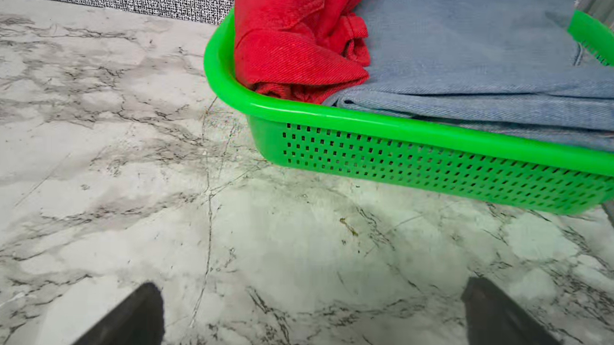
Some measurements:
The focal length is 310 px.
[request] How far is the green basket at pixel (560, 178) displaced sideways from the gripper fingers? In mm, please. Return JSON. Use signs: + is right.
[reply] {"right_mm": 177}
[request] If we only count the gripper's forward direction, how far is the blue-grey garment at pixel (477, 56) from the fingertips? In mm, please. Return JSON.
[reply] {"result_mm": 229}
[request] Tell me the horizontal and vertical moves to align the end effector with the blue-grey garment at pixel (477, 56). In mm, please. Return JSON. Use signs: + is right and up.
[reply] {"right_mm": 152, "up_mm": 13}
[request] From the tips of the fingers, how far forward along the approach axis is the green basket at pixel (560, 178)? In mm, please. Return JSON.
[reply] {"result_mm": 124}
